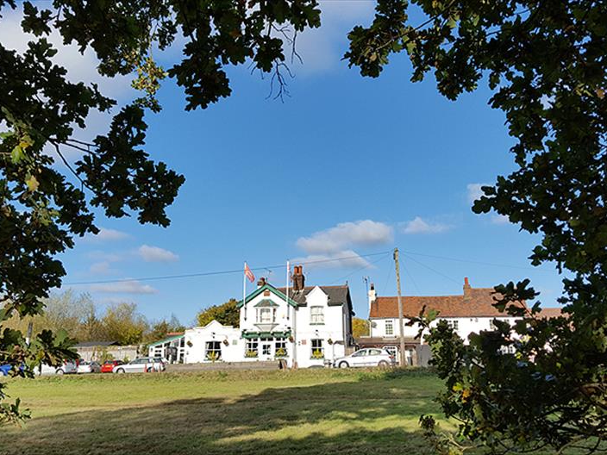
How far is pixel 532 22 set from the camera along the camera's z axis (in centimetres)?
272

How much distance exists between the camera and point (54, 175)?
3.01 meters

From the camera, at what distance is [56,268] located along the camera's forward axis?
11.7 feet

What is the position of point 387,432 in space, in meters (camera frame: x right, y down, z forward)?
(1.63, 3.95, 8.12)

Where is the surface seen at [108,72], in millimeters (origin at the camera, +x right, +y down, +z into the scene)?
(-1976, -1570, 4353)

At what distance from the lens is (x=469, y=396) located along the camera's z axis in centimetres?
242

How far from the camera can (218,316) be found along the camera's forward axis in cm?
5651

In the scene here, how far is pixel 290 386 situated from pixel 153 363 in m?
20.2

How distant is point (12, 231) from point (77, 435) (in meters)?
7.17

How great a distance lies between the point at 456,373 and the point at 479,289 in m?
47.7

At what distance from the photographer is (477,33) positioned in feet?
11.1

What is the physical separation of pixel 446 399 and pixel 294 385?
1801 cm

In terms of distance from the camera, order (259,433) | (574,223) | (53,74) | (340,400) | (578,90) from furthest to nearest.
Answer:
(340,400), (259,433), (53,74), (578,90), (574,223)

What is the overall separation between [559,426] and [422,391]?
46.3ft

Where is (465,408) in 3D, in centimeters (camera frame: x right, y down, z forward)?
(96, 107, 248)

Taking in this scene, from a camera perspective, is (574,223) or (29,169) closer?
(574,223)

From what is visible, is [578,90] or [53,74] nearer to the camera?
[578,90]

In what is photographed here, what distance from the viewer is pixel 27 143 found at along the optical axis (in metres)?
2.79

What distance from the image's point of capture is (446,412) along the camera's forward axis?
2.67 metres

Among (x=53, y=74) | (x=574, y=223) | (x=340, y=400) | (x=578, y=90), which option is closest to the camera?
(x=574, y=223)

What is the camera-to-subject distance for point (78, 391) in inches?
784

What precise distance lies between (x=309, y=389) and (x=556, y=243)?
16.1 metres
